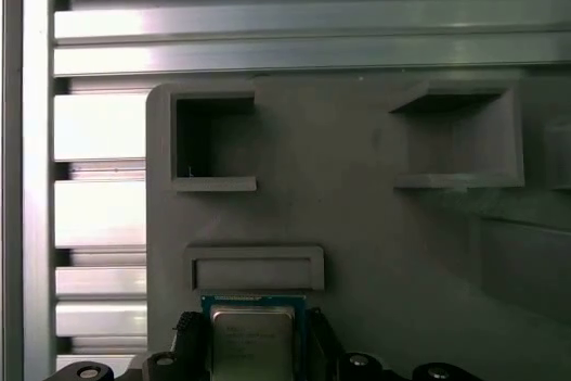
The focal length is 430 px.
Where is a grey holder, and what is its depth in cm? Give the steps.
Pixel: (463, 124)
Edge pixels: (406, 135), (520, 132)
Span in the image = sqrt((520 - 406)**2 + (135 - 132)**2) = 114 px
True span ~ 4.6 cm
Distance from the camera = focal length * true span / span in the image = 430 * 4.6 / 114 = 17.4 cm
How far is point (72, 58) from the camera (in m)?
0.202
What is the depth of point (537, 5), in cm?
19.6
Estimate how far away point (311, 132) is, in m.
0.190
